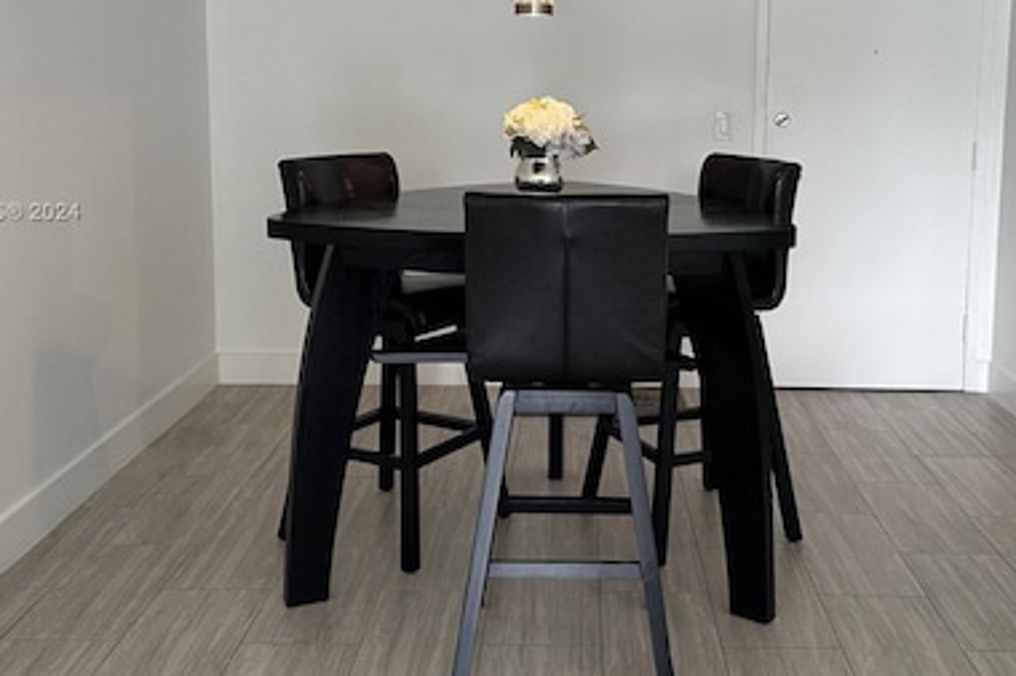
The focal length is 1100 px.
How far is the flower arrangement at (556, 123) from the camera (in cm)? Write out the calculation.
Endpoints: (503, 122), (597, 141)
True size: about 25.4 cm
Apparent size = sqrt((597 - 503)^2 + (141 - 122)^2) = 96 px
Distance = focal length * true size / apparent size = 1100 * 25.4 / 96 = 291.0 cm
